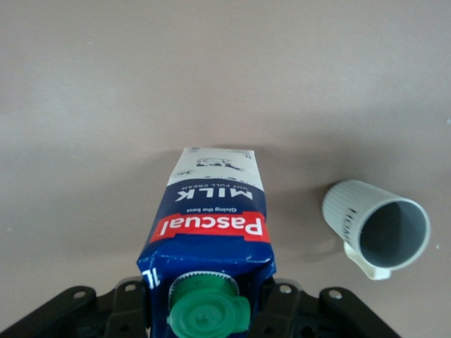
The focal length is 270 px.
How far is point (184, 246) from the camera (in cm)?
12.2
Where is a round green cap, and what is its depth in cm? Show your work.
Position in the image: (207, 309)
Endpoints: (170, 306), (249, 306)
Span in the image = 249 - 170 = 79 px
True span ~ 3.4 cm
Distance from the camera = focal length * true span / span in the image = 270 * 3.4 / 79 = 11.6 cm
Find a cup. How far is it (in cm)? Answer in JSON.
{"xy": [382, 227], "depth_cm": 35.4}
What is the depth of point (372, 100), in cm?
35.4
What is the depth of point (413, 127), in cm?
36.5
